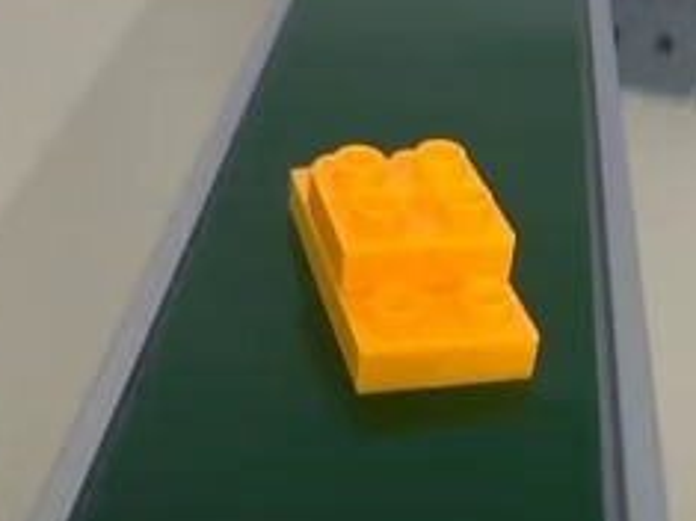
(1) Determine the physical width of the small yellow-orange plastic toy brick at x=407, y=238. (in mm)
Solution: roughly 33 mm
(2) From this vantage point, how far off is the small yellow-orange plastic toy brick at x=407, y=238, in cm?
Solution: roughly 20.1 cm
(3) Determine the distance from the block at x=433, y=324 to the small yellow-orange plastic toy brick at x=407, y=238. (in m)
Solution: roughly 0.017 m
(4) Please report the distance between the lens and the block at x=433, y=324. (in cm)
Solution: roughly 19.4 cm
